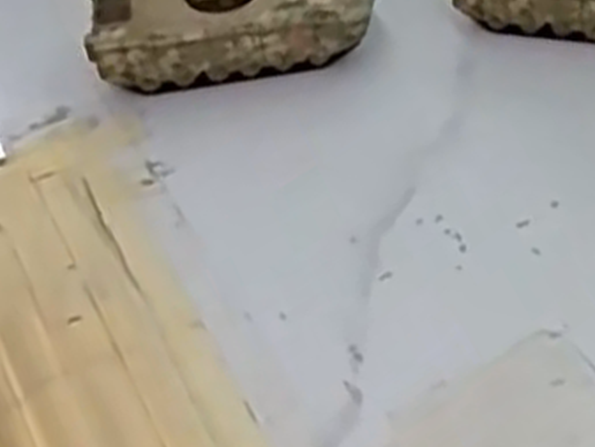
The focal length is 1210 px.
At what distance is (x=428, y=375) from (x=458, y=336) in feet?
0.050

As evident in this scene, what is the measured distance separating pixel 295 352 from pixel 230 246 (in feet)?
0.169

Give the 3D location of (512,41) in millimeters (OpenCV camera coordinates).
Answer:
(77, -66, 431)

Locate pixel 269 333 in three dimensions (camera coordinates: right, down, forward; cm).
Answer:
(-0.8, 3.1, 34.6)

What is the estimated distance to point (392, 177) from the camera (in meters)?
0.384

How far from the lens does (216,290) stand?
14.22 inches

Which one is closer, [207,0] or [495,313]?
[495,313]

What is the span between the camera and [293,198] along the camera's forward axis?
383 mm

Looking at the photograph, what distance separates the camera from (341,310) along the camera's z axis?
348 mm

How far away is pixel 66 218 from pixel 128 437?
94 millimetres

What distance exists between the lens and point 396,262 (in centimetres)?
35.9

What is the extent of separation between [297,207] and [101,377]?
8.4 cm

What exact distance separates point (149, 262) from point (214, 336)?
1.42 inches

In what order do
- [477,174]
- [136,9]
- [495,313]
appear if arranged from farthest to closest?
1. [136,9]
2. [477,174]
3. [495,313]

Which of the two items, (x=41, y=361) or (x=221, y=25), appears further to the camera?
(x=221, y=25)

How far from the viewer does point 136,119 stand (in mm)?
423

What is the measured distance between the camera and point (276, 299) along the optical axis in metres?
0.355

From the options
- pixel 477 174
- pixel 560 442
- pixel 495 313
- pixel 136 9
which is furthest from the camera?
pixel 136 9

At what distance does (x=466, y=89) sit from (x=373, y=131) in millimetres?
39

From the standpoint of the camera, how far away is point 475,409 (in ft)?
1.041

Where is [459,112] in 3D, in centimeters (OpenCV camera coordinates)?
(5.5, -3.8, 40.6)

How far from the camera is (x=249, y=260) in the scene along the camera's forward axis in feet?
1.213

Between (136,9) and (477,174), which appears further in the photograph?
(136,9)
